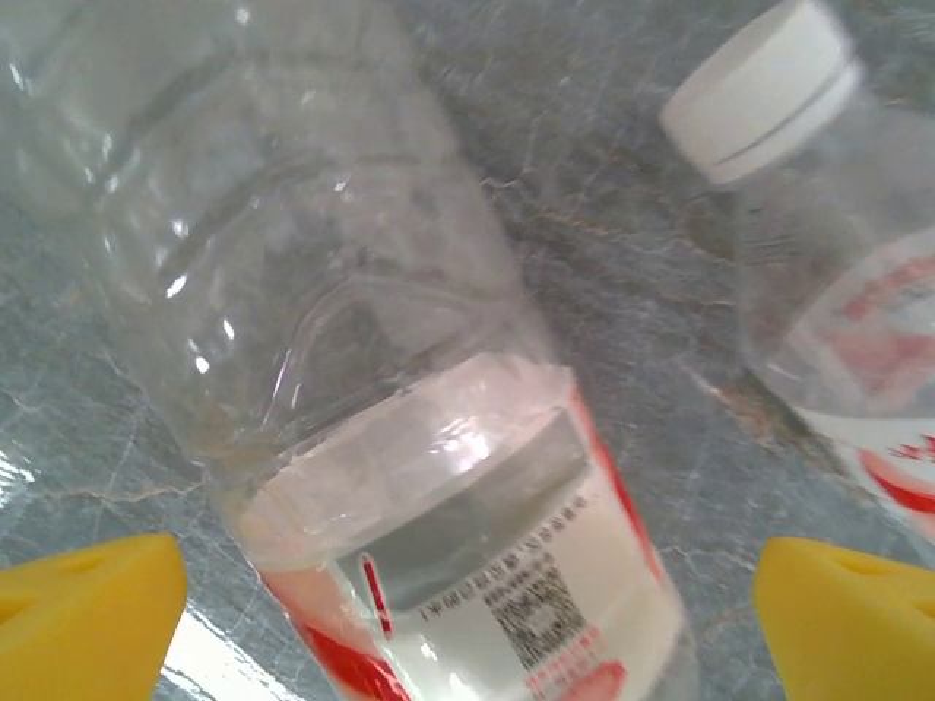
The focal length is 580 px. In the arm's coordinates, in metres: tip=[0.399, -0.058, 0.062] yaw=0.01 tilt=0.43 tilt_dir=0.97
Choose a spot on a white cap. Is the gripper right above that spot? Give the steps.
White cap: pixel (786, 73)
Going straight down, the gripper lands at: (467, 564)
Error right in the image ≈ 0.065 m
Error up in the image ≈ 0.082 m
Image right, in the arm's axes = (cos(yaw), sin(yaw)) = (cos(0.01), sin(0.01)) = (1.000, 0.010)
Image up, in the arm's axes = (-sin(yaw), cos(yaw)) = (-0.010, 1.000)
Move = error right * image right + error up * image up = 0.065 * (1.000, 0.010) + 0.082 * (-0.010, 1.000) = (0.064, 0.083) m
Goal = tip + move = (0.399, -0.058) + (0.064, 0.083) = (0.463, 0.025) m
Distance to move = sqrt(0.064^2 + 0.083^2) = 0.105 m
Lined up (within 0.02 m)? 0.105 >= 0.02, so no
